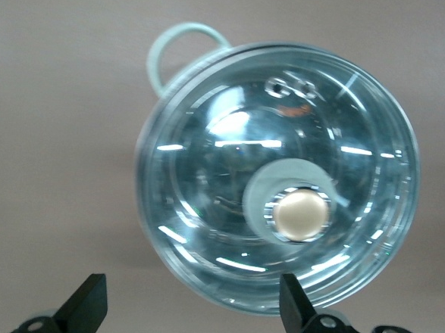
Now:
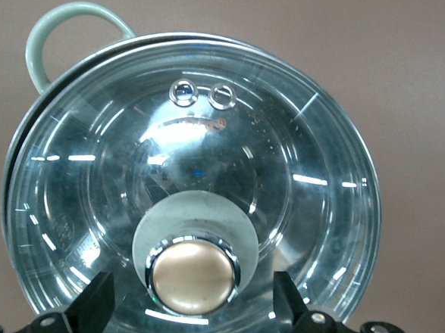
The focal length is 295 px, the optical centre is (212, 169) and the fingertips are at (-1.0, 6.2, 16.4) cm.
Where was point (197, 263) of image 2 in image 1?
[305, 204]
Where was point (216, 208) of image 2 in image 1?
[305, 168]
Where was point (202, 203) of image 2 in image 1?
[295, 165]
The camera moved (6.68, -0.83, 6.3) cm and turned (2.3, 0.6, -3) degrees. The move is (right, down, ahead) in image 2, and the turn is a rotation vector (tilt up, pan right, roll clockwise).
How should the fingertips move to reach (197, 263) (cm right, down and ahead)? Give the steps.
In image 1: (305, 204)
Lens distortion: small
Without the rotation = (305, 204) rotated by (-2.3, -0.6, 3) degrees = (300, 221)
Shift in x = 300 - 197 = 103 px
Pixels from centre = 300 - 212 = 88 px
Depth = (focal length * move right - pixels from centre * move ahead) / shift = (295 * 6.68 - 88 * 6.3) / 103 = (1970.6 - 554.4) / 103 = 1416.2 / 103 = 13.7 cm
Right of the camera = (x - centre x) * depth / focal length = (197 - 212) * 13.7 / 295 = -0.7 cm
Down from the camera = (y - centre y) * depth / focal length = (263 - 169) * 13.7 / 295 = 4.4 cm
From the fingertips = (right, down, depth) - fingertips = (-0.7, 4.4, 13.7) - (-1.0, 6.2, 16.4) = (0.3, -1.8, -2.7) cm
Is that point where the fingertips would close? no
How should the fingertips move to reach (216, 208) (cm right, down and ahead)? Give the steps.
In image 1: (305, 168)
Lens distortion: small
Without the rotation = (305, 168) rotated by (-2.3, -0.6, 3) degrees = (301, 185)
Shift in x = 301 - 216 = 85 px
Pixels from centre = 301 - 212 = 89 px
Depth = (focal length * move right - pixels from centre * move ahead) / shift = (295 * 6.68 - 89 * 6.3) / 85 = (1970.6 - 560.7) / 85 = 1409.9 / 85 = 16.6 cm
Right of the camera = (x - centre x) * depth / focal length = (216 - 212) * 16.6 / 295 = 0.2 cm
Down from the camera = (y - centre y) * depth / focal length = (208 - 169) * 16.6 / 295 = 2.2 cm
From the fingertips = (right, down, depth) - fingertips = (0.2, 2.2, 16.6) - (-1.0, 6.2, 16.4) = (1.2, -4.0, 0.2) cm
Is that point where the fingertips would close? no
